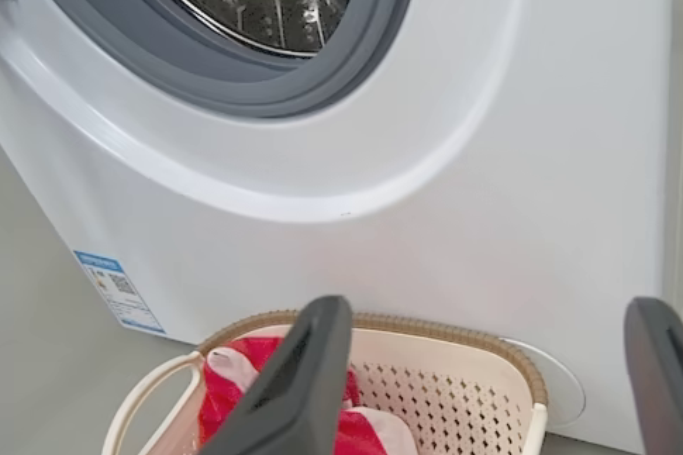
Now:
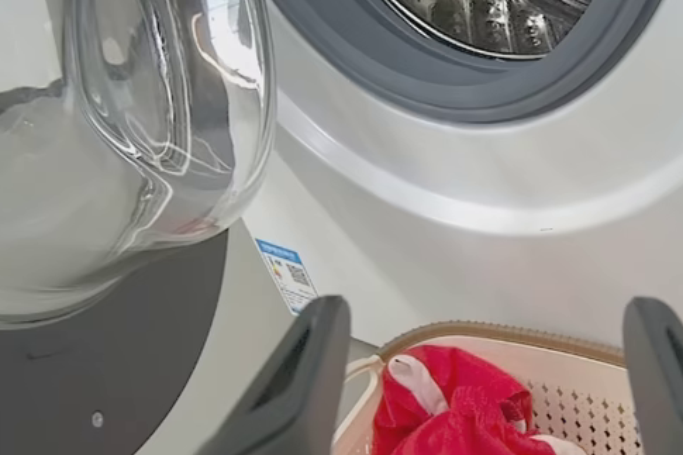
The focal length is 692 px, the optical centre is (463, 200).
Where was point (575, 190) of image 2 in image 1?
[366, 177]
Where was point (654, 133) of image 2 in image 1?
[423, 118]
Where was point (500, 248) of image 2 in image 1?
[307, 238]
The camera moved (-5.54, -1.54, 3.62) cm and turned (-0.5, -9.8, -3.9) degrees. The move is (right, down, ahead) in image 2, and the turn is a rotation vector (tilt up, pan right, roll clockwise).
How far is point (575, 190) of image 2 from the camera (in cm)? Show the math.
Same point in image 1: (366, 177)
Lens distortion: small
Without the rotation = (366, 177) rotated by (0.5, 9.8, 3.9) degrees = (487, 169)
Parallax in x = 487 - 575 = -88 px
Pixels from centre = 487 - 463 = 24 px
Depth = (focal length * move right - pixels from centre * move ahead) / parallax = (692 * (-5.54) - 24 * 3.62) / (-88) = (-3833.68 - 86.88) / (-88) = -3920.56 / (-88) = 44.6 cm
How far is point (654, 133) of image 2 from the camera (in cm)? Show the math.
Same point in image 1: (423, 118)
Lens distortion: small
Without the rotation = (423, 118) rotated by (0.5, 9.8, 3.9) degrees = (548, 113)
Parallax in x = 548 - 654 = -106 px
Pixels from centre = 548 - 463 = 85 px
Depth = (focal length * move right - pixels from centre * move ahead) / parallax = (692 * (-5.54) - 85 * 3.62) / (-106) = (-3833.68 - 307.7) / (-106) = -4141.38 / (-106) = 39.1 cm
